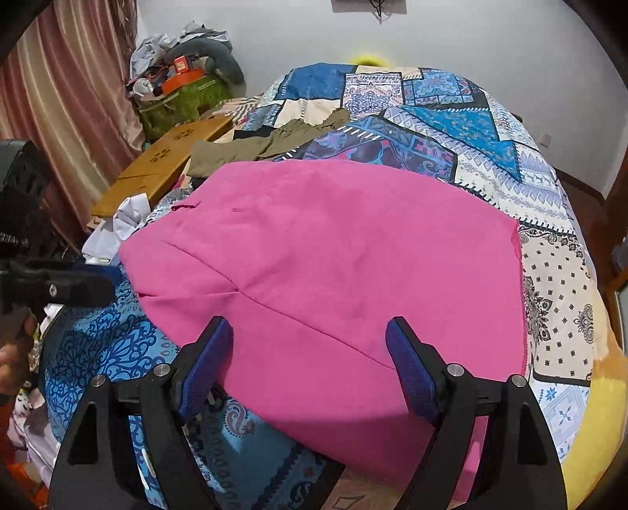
- the bed at (314, 110) camera range (centimetres): 56.7
- depth offset the spot at pixel (395, 81) relative to the spot at pixel (360, 281) (centimetres): 39.4
- farther from camera (the cluttered green bag at (184, 98) vs the spot at pixel (249, 449)): cluttered green bag at (184, 98)
- the wooden lap table at (164, 165) z-depth (centimetres): 58.4
- camera depth of the spot at pixel (119, 298) (centimetres): 14.6
- depth at the spot at pixel (237, 299) (centimetres): 12.3
